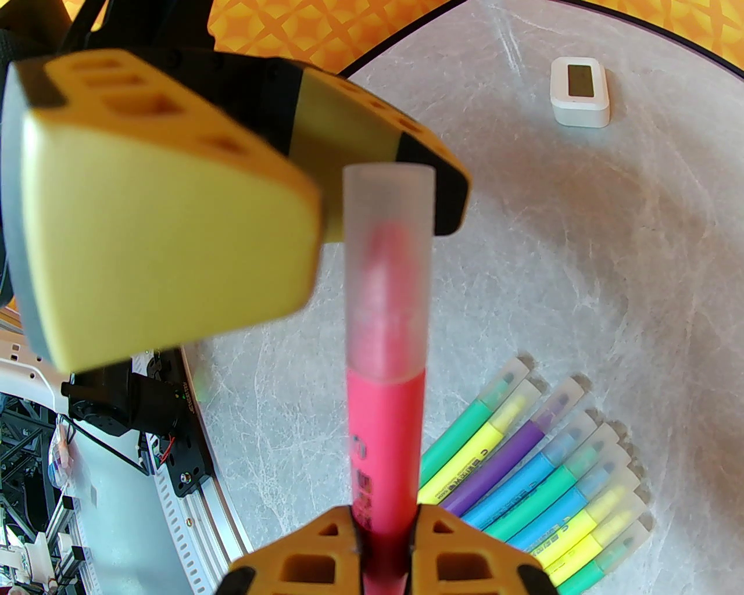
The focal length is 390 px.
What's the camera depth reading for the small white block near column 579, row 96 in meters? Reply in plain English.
Maybe 0.260 m.
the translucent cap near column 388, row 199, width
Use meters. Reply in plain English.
roughly 0.013 m
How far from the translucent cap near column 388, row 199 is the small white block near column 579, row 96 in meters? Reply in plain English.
About 0.323 m.
